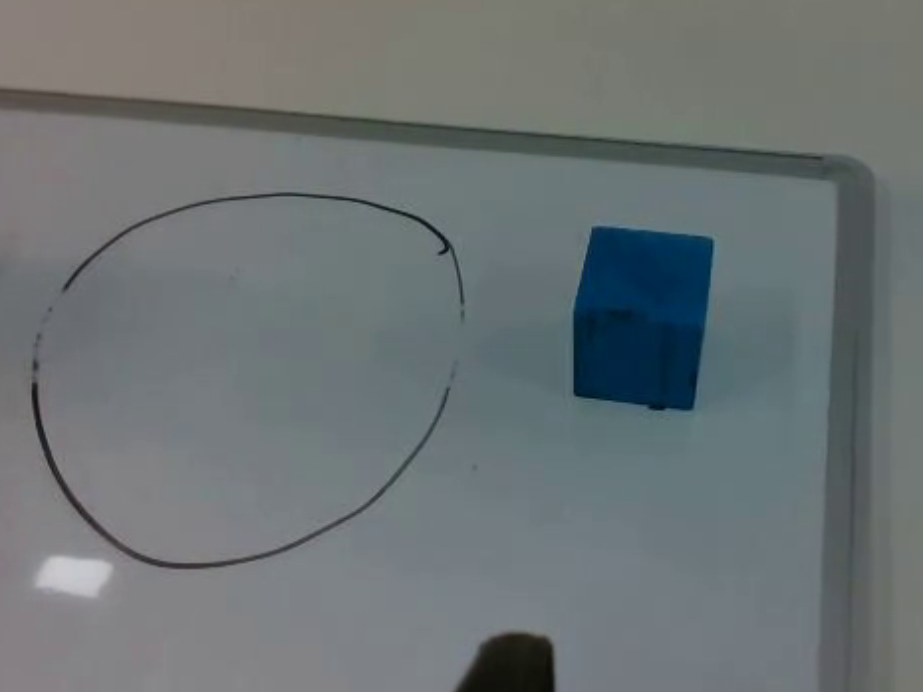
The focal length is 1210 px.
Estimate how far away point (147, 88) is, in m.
0.644
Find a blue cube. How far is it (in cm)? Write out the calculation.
Position in the image: (646, 318)
Edge pixels: (627, 403), (651, 232)
Apparent span = √((651 − 627)² + (403 − 232)²) = 173 px
True span ≈ 6.9 cm
Distance = focal length × true span / apparent span = 1210 × 6.9 / 173 = 48.3 cm
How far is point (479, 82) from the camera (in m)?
0.646
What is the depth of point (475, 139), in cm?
60.5
